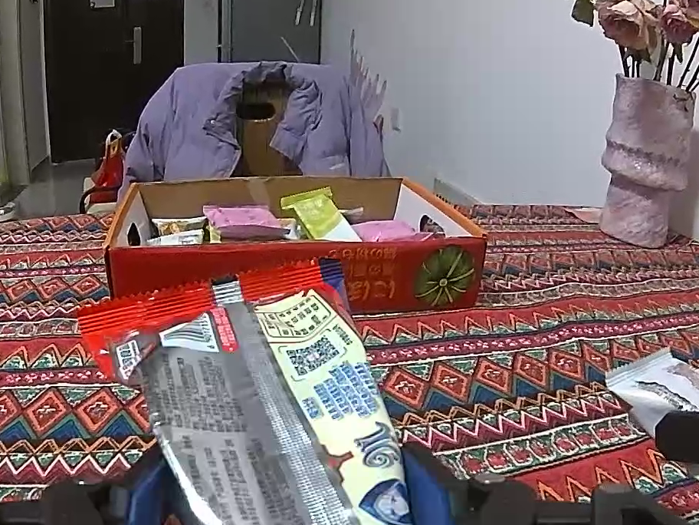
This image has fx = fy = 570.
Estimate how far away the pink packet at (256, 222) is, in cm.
61.7
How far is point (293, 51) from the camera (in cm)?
291.9
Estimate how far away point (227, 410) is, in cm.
14.6
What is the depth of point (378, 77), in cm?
213.1
